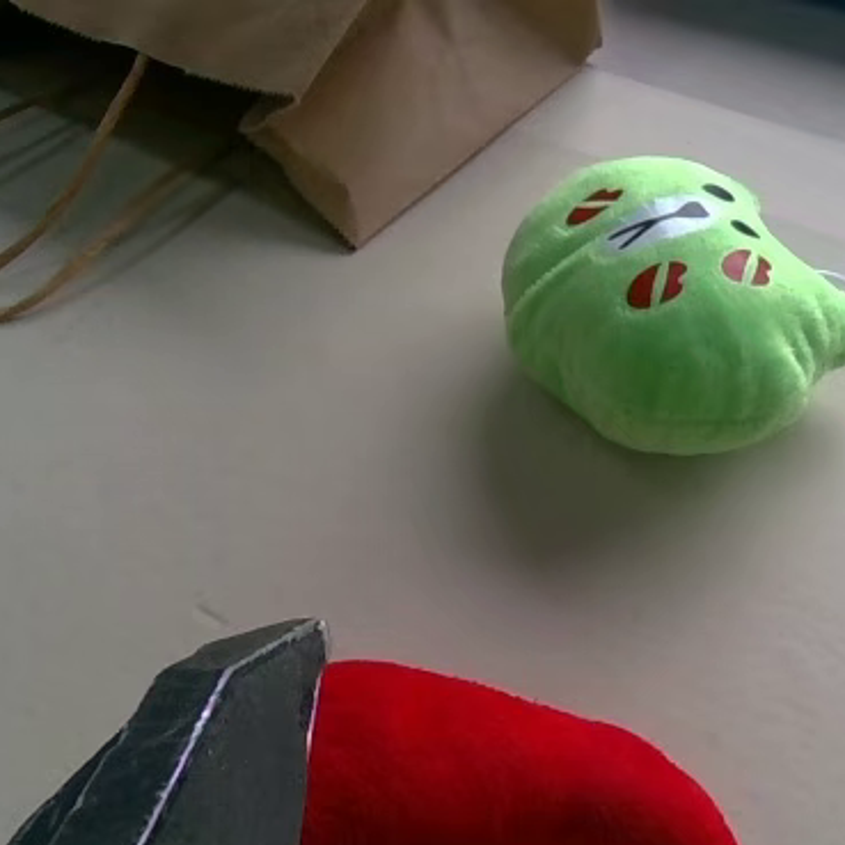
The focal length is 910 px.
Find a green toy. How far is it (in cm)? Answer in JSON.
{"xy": [662, 314], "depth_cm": 20.6}
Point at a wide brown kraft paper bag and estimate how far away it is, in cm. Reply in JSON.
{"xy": [383, 92], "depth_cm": 29.0}
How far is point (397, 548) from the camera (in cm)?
21.3
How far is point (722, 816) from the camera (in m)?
0.169
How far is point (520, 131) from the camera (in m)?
0.324
